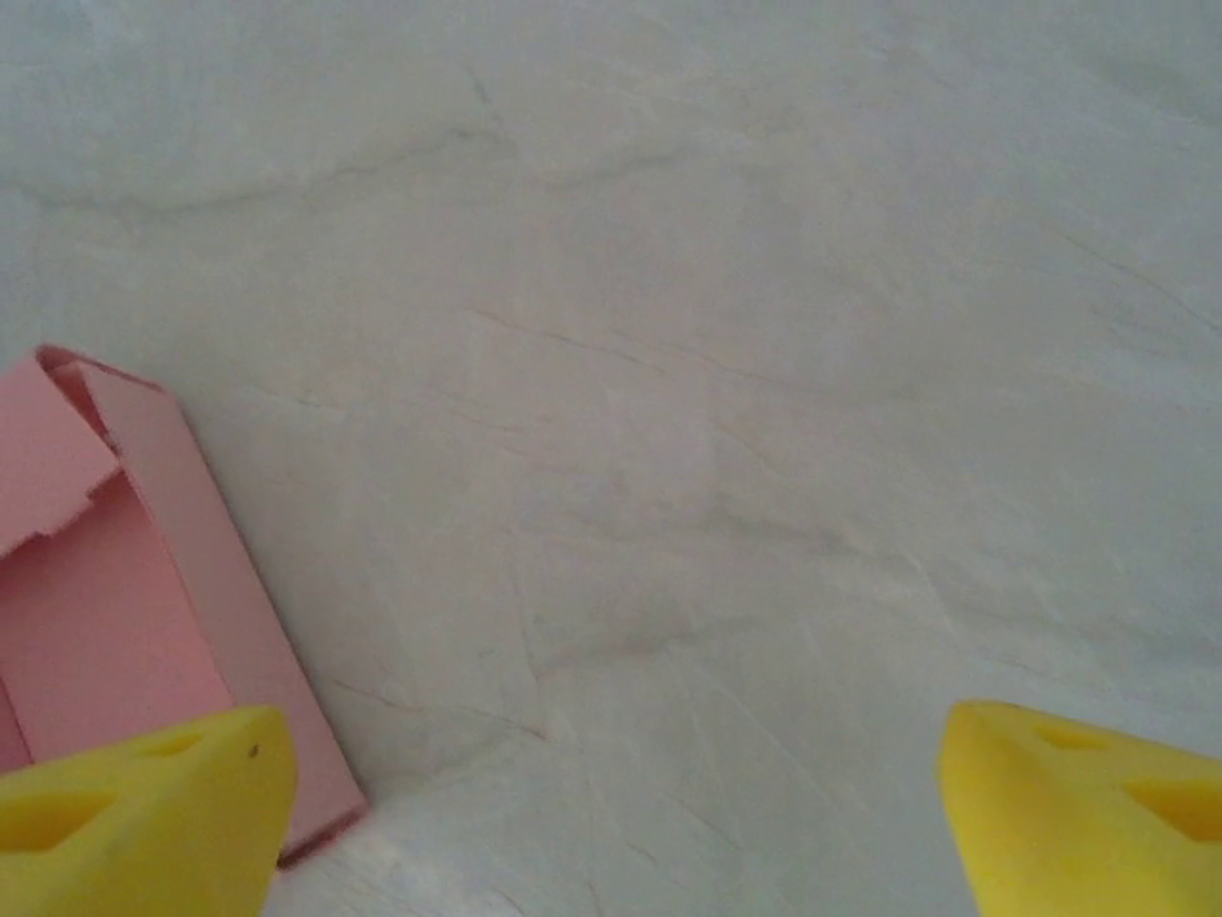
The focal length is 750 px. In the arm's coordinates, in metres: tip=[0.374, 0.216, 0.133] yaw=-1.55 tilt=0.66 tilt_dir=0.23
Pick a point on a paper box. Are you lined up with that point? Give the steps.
Paper box: at (138, 619)
Going straight down, the gripper lands at: (681, 663)
Offset right in the picture ≈ -0.177 m
Offset up in the picture ≈ 0.013 m
Picture right, in the arm's axes = (cos(yaw), sin(yaw)) = (cos(-1.55), sin(-1.55)) = (0.021, -1.000)
Picture up, in the arm's axes = (-sin(yaw), cos(yaw)) = (1.000, 0.021)
Move = offset right × picture right + offset up × picture up = -0.177 × (0.021, -1.000) + 0.013 × (1.000, 0.021) = (0.009, 0.177) m
New position = tip + move = (0.374, 0.216) + (0.009, 0.177) = (0.383, 0.393) m
Length of the move = √(0.009² + 0.177²) = 0.177 m
Lined up (within 0.02 m)? 0.177 ≥ 0.02, so no
